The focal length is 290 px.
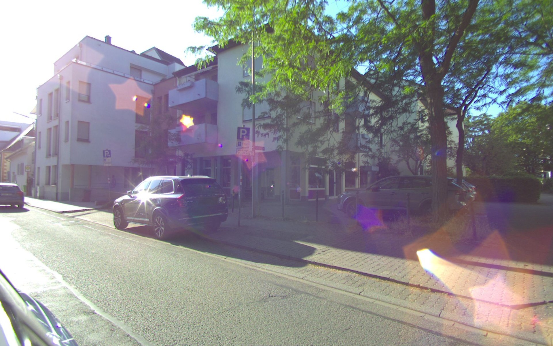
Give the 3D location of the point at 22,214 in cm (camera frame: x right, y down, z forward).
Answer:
(-1265, 207, 1453)

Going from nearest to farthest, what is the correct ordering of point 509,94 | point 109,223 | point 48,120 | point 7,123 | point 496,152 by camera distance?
point 109,223
point 509,94
point 496,152
point 48,120
point 7,123

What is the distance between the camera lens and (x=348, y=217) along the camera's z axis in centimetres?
1155

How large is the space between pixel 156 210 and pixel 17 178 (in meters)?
37.0

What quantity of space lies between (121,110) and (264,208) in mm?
16621

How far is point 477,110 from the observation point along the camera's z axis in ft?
57.2

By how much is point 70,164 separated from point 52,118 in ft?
19.2

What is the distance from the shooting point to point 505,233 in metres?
7.90

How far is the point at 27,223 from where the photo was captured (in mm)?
10807

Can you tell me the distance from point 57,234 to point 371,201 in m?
10.2

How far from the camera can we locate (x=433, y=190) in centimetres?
834

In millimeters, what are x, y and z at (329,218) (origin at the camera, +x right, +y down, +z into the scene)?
(2227, 1760, 11076)

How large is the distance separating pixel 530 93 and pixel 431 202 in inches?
500

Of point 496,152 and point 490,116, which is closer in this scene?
point 496,152

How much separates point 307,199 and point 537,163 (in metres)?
45.3

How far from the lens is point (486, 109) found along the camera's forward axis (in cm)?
1549

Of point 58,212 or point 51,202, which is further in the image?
point 51,202

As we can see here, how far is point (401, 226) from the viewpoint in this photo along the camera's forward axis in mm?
8135

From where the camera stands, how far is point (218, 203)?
817cm

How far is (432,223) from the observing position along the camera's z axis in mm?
9088

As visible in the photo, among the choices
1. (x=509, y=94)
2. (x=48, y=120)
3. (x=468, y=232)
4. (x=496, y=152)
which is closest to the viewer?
(x=468, y=232)

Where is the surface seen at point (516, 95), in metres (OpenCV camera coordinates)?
(13.35, -4.07, 15.69)

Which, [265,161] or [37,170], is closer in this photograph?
[265,161]
